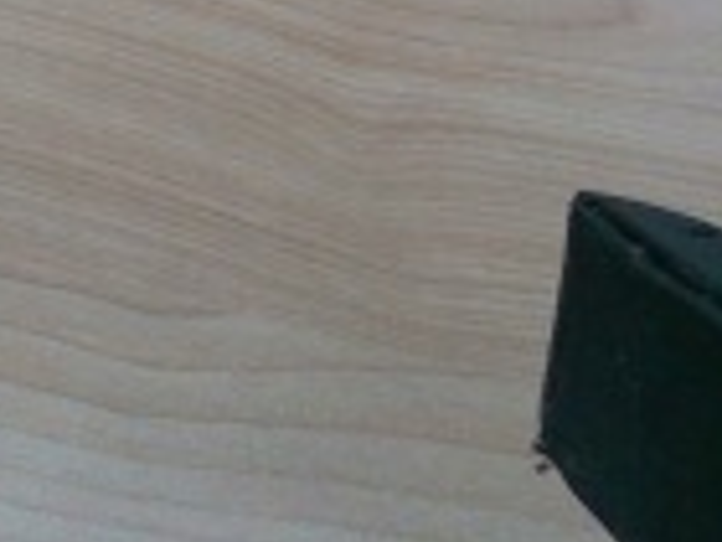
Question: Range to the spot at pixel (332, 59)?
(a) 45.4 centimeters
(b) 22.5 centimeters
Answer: b

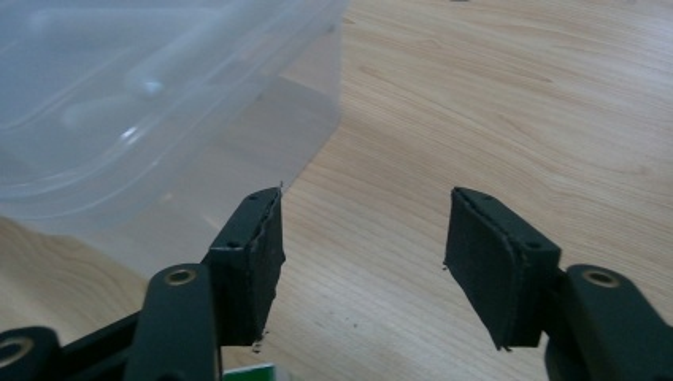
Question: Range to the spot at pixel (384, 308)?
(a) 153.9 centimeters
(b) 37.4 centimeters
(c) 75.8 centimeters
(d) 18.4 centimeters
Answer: d

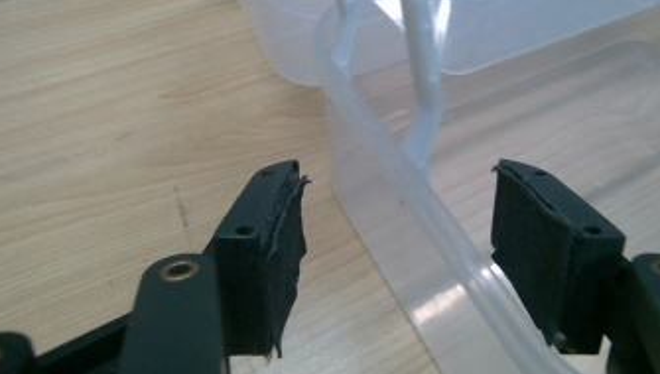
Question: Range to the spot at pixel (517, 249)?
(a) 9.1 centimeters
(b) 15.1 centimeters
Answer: a

